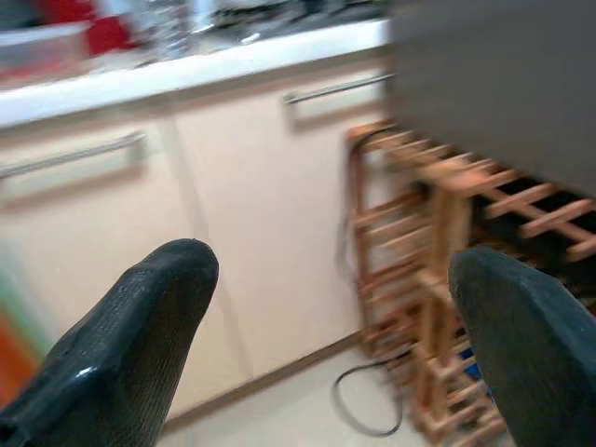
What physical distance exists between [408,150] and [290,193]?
0.665 feet

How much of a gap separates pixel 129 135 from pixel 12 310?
1.000ft

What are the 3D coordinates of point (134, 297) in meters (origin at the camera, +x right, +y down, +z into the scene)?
(-0.030, 0.013, 0.068)

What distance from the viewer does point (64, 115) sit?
0.46m

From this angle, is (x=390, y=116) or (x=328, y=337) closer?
(x=390, y=116)

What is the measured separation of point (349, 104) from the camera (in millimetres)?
602

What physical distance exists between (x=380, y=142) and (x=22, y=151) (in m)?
0.49

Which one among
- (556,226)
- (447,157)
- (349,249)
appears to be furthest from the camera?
(349,249)

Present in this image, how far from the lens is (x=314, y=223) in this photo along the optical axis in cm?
70.1

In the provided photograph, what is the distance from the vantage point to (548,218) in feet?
1.27

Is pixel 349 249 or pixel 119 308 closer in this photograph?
pixel 119 308

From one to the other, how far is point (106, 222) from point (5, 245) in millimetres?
125

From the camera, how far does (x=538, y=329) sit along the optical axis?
68 millimetres

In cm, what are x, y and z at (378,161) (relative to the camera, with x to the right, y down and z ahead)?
(13.5, -11.3, 67.2)

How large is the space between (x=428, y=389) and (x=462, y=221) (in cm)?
43.9

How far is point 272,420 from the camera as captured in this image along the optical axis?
861mm

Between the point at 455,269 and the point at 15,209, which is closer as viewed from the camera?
the point at 455,269

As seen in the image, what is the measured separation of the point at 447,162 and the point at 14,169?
54.8cm

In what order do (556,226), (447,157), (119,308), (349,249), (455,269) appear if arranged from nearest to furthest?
(119,308) → (455,269) → (556,226) → (447,157) → (349,249)

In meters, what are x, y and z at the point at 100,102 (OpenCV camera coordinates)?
(-0.252, -0.153, 0.469)

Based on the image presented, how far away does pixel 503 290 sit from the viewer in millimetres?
79

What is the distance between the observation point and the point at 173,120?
0.51 m

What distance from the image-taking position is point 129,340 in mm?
61
